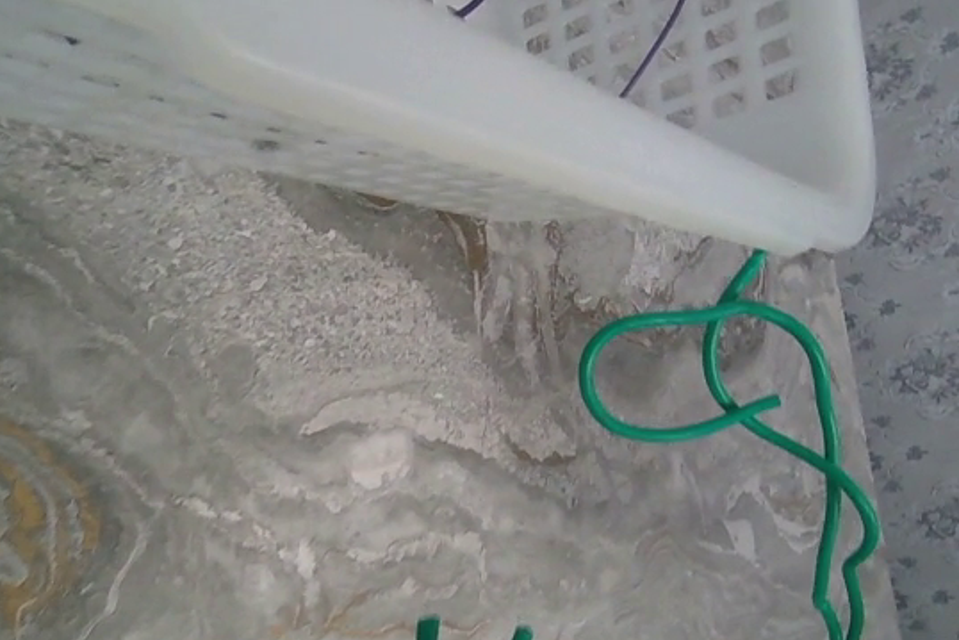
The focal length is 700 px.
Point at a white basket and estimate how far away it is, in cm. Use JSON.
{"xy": [369, 91], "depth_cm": 7.0}
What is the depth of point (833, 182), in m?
0.179
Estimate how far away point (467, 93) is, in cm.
7.9
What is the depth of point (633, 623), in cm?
27.5
